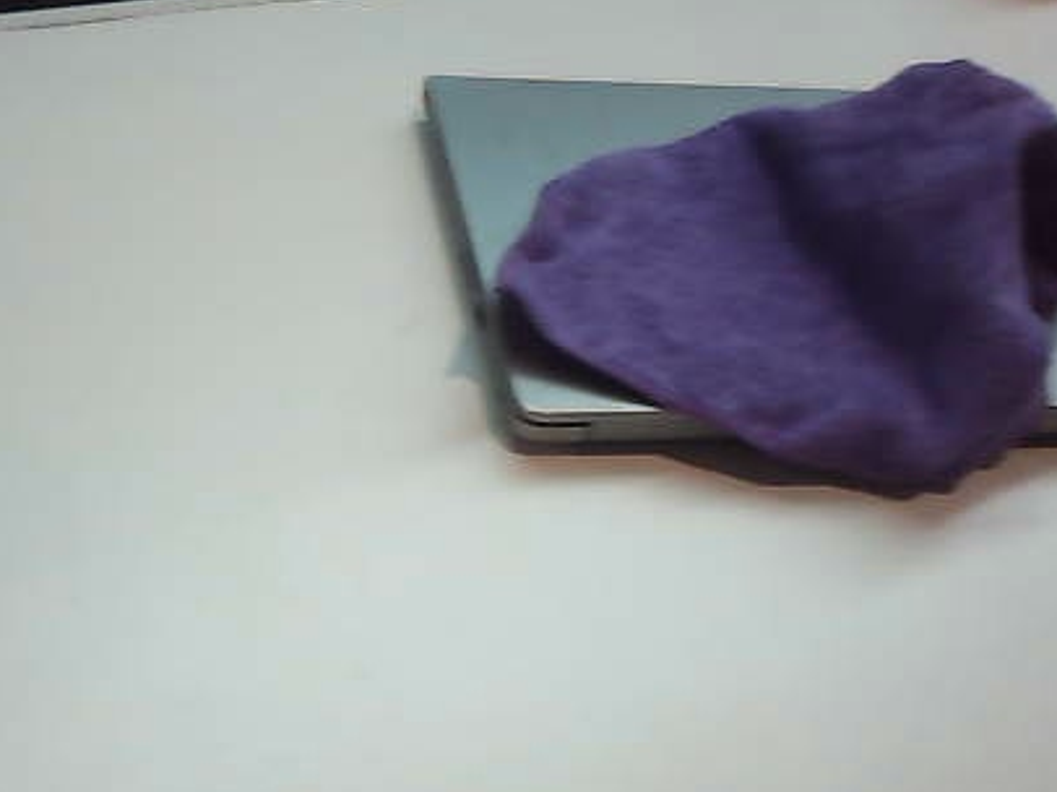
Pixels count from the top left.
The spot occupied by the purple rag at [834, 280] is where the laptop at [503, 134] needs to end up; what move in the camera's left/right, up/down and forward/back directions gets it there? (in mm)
121 mm to the right, 81 mm down and 74 mm back
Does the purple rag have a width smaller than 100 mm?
No
